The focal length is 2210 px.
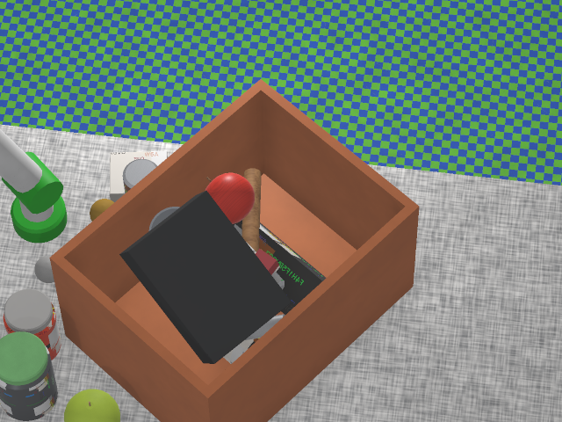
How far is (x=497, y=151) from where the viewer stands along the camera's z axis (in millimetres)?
4103

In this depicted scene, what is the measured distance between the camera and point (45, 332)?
303.2 centimetres

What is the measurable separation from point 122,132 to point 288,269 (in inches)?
44.26

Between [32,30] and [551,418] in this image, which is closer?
[551,418]

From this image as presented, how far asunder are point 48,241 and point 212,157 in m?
0.290

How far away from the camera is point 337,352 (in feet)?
10.159

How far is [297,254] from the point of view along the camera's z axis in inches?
123.62

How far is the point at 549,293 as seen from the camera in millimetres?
3154

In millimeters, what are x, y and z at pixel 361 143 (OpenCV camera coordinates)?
(150, -125, 4116)

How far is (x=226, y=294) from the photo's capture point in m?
2.869

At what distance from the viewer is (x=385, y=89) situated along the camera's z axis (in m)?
4.179

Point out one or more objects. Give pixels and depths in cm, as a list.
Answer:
- ball (44, 270): 314.3 cm
- jar (25, 377): 296.0 cm

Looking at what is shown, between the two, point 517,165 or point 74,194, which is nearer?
point 74,194

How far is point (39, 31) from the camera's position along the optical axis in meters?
4.260

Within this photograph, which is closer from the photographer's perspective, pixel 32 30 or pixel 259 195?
pixel 259 195

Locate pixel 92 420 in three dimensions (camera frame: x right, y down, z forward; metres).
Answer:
(-0.254, 0.283, 2.986)

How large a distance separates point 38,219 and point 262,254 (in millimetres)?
361

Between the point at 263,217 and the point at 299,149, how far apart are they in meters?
0.156
